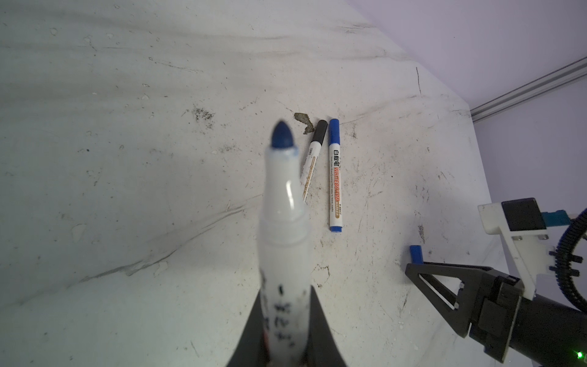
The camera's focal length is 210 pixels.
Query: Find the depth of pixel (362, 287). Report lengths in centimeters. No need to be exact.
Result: 25 centimeters from the camera.
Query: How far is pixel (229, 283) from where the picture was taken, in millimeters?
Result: Close to 174 millimeters.
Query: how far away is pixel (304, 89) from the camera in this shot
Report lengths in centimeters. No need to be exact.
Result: I'd say 27 centimeters.
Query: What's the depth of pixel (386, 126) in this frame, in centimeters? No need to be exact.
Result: Looks like 36 centimeters.
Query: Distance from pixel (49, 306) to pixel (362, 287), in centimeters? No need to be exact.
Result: approx 27 centimeters
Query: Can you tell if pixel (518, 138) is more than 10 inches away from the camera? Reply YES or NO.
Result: YES
